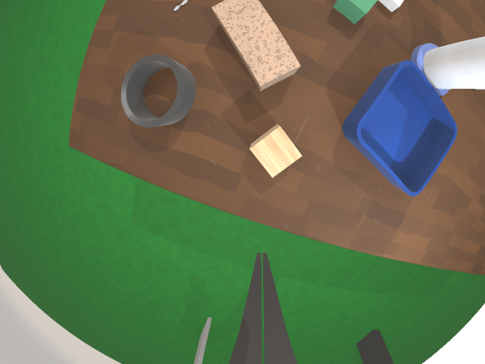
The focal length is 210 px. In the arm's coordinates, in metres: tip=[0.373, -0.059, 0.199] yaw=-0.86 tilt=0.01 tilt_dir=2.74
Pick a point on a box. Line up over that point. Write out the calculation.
Box: pixel (256, 39)
Spot straight below the gripper: (262, 165)
Error right in the picture ≈ -0.006 m
Error up in the picture ≈ 0.159 m
Picture right, in the arm's axes = (cos(yaw), sin(yaw)) = (cos(-0.86), sin(-0.86)) = (0.652, -0.758)
Picture up, in the arm's axes = (-sin(yaw), cos(yaw)) = (0.758, 0.652)
Move = error right * picture right + error up * picture up = -0.006 * (0.652, -0.758) + 0.159 * (0.758, 0.652) = (0.117, 0.108) m
Goal = tip + move = (0.373, -0.059) + (0.117, 0.108) = (0.490, 0.049) m
Distance to move = sqrt(0.117^2 + 0.108^2) = 0.159 m
Lined up already (within 0.02 m)? 0.159 >= 0.02, so no
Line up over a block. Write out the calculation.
Block: pixel (274, 150)
Spot straight below the gripper: (262, 165)
Error right in the picture ≈ 0.014 m
Error up in the picture ≈ 0.030 m
Picture right, in the arm's axes = (cos(yaw), sin(yaw)) = (cos(-0.86), sin(-0.86)) = (0.652, -0.758)
Picture up, in the arm's axes = (-sin(yaw), cos(yaw)) = (0.758, 0.652)
Move = error right * picture right + error up * picture up = 0.014 * (0.652, -0.758) + 0.030 * (0.758, 0.652) = (0.032, 0.009) m
Goal = tip + move = (0.373, -0.059) + (0.032, 0.009) = (0.405, -0.050) m
Distance to move = sqrt(0.032^2 + 0.009^2) = 0.033 m
Lined up already (within 0.02 m)? 0.033 >= 0.02, so no
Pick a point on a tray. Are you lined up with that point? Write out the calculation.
Tray: pixel (402, 127)
Spot straight below the gripper: (262, 165)
Error right in the picture ≈ 0.219 m
Error up in the picture ≈ 0.063 m
Picture right, in the arm's axes = (cos(yaw), sin(yaw)) = (cos(-0.86), sin(-0.86)) = (0.652, -0.758)
Picture up, in the arm's axes = (-sin(yaw), cos(yaw)) = (0.758, 0.652)
Move = error right * picture right + error up * picture up = 0.219 * (0.652, -0.758) + 0.063 * (0.758, 0.652) = (0.191, -0.125) m
Goal = tip + move = (0.373, -0.059) + (0.191, -0.125) = (0.564, -0.184) m
Distance to move = sqrt(0.191^2 + (-0.125)^2) = 0.228 m
Lined up (within 0.02 m)? 0.228 >= 0.02, so no
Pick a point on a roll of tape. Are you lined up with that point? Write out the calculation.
Roll of tape: pixel (138, 88)
Spot straight below the gripper: (262, 165)
Error right in the picture ≈ -0.174 m
Error up in the picture ≈ 0.121 m
Picture right, in the arm's axes = (cos(yaw), sin(yaw)) = (cos(-0.86), sin(-0.86)) = (0.652, -0.758)
Picture up, in the arm's axes = (-sin(yaw), cos(yaw)) = (0.758, 0.652)
Move = error right * picture right + error up * picture up = -0.174 * (0.652, -0.758) + 0.121 * (0.758, 0.652) = (-0.022, 0.211) m
Goal = tip + move = (0.373, -0.059) + (-0.022, 0.211) = (0.351, 0.152) m
Distance to move = sqrt((-0.022)^2 + 0.211^2) = 0.212 m
Lined up (within 0.02 m)? 0.212 >= 0.02, so no
